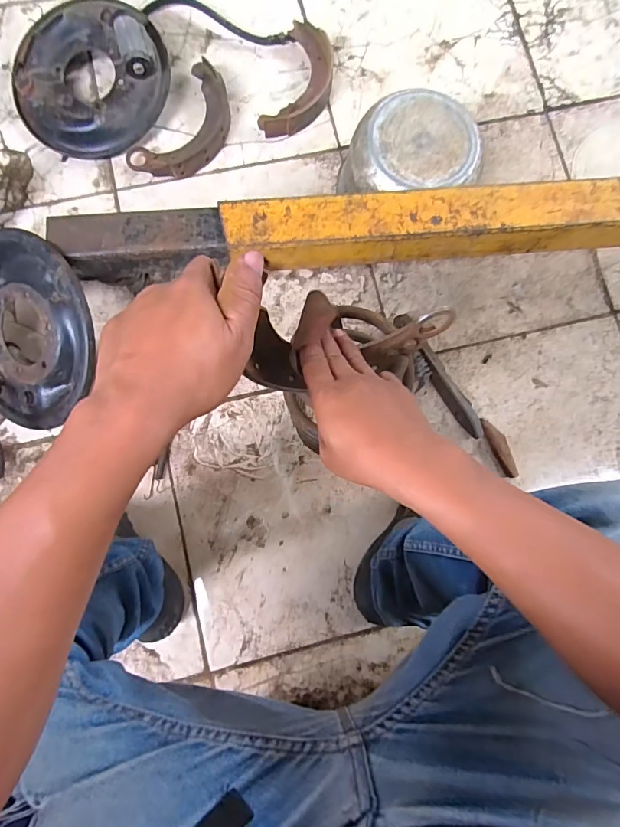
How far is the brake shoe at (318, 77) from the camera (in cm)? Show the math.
Edge pixels: (310, 23), (268, 138)
Physical size parallel to the image plane ≈ 21.9 cm
Size in the image = √((310 - 268)² + (138 - 23)²) = 122 px
Focal length ≈ 430 px
Distance from the camera = focal length · physical size / size in the image = 430 · 21.9 / 122 = 77.2 cm
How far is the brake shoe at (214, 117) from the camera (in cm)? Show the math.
Edge pixels: (212, 65), (132, 170)
Physical size parallel to the image plane ≈ 23.0 cm
Size in the image = √((212 - 132)² + (170 - 65)²) = 132 px
Distance from the camera = focal length · physical size / size in the image = 430 · 23.0 / 132 = 74.9 cm
